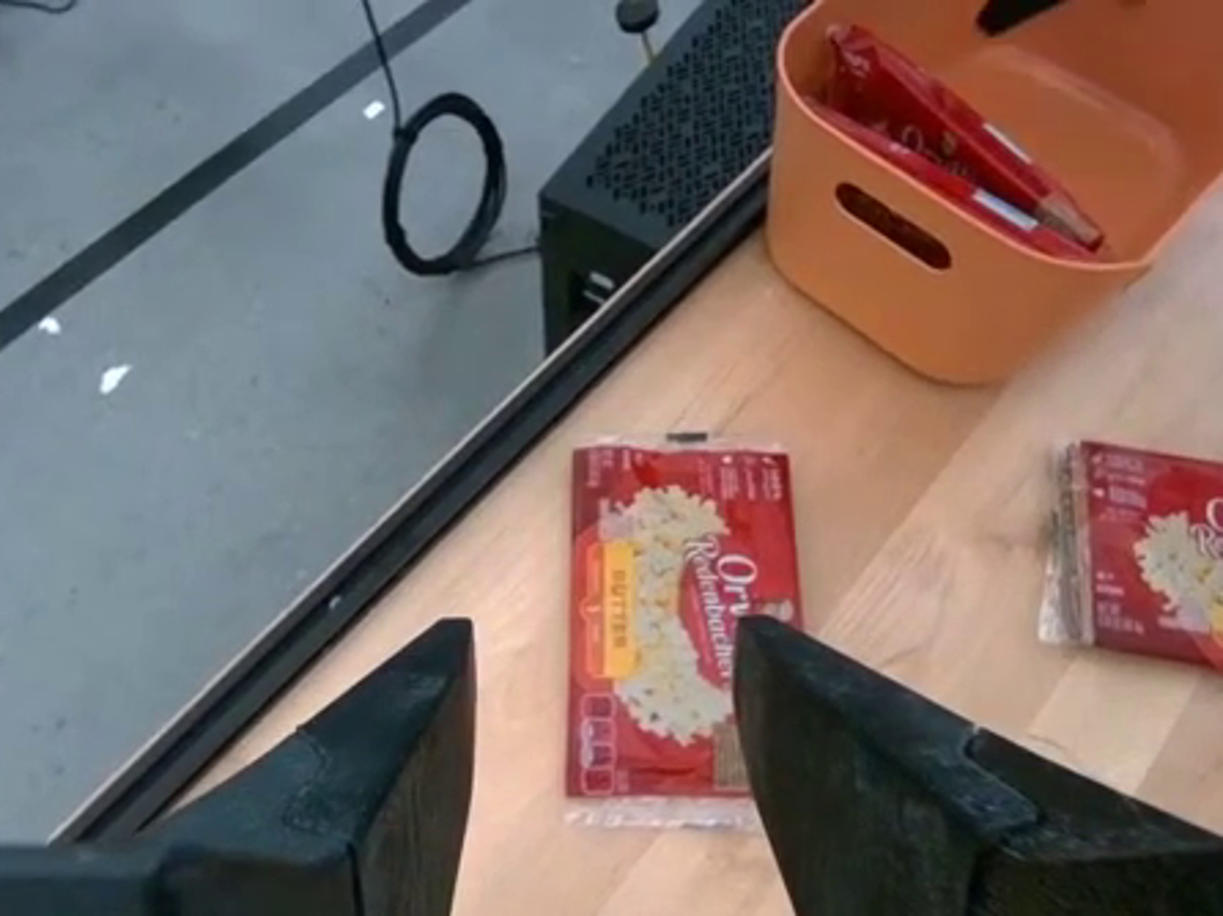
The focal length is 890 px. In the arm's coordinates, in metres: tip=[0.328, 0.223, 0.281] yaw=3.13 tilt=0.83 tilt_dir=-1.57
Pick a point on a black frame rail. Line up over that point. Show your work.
Black frame rail: pixel (478, 467)
Spot straight below the gripper: (576, 874)
Offset right in the picture: about -0.044 m
Offset up in the picture: about 0.178 m
Picture right, in the arm's axes = (cos(yaw), sin(yaw)) = (cos(3.13), sin(3.13)) = (-1.000, 0.012)
Picture up, in the arm's axes = (-sin(yaw), cos(yaw)) = (-0.012, -1.000)
Move = offset right * picture right + offset up * picture up = -0.044 * (-1.000, 0.012) + 0.178 * (-0.012, -1.000) = (0.042, -0.179) m
Target = tip + move = (0.328, 0.223) + (0.042, -0.179) = (0.370, 0.044) m
Distance to move = sqrt(0.042^2 + (-0.179)^2) = 0.184 m
Lined up already (within 0.02 m)? 0.184 >= 0.02, so no
